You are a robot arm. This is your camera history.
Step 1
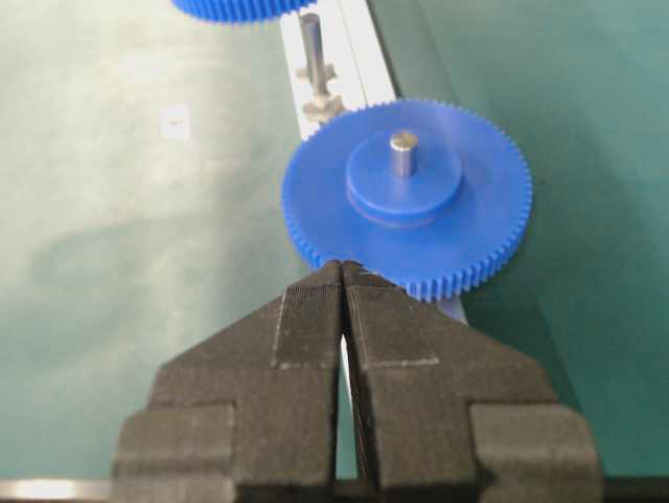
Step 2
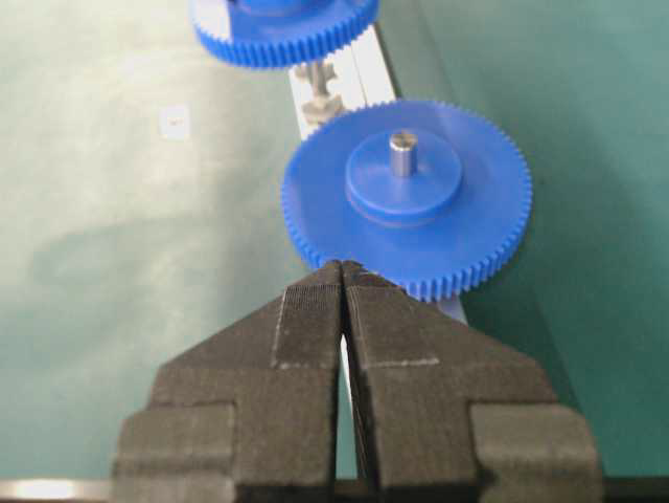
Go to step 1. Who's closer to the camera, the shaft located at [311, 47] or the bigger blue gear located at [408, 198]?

The bigger blue gear

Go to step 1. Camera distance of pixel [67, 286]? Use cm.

About 37.0 cm

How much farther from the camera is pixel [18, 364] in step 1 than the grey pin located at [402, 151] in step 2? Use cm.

4.6 cm

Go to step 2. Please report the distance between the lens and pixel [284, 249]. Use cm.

About 36.9 cm

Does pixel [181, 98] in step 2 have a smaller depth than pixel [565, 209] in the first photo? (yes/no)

No

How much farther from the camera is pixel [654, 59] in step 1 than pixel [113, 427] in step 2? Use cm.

10.6 cm

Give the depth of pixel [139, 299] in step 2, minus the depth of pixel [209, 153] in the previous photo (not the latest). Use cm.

-5.8 cm

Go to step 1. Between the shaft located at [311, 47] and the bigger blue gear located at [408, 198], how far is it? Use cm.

About 12.4 cm

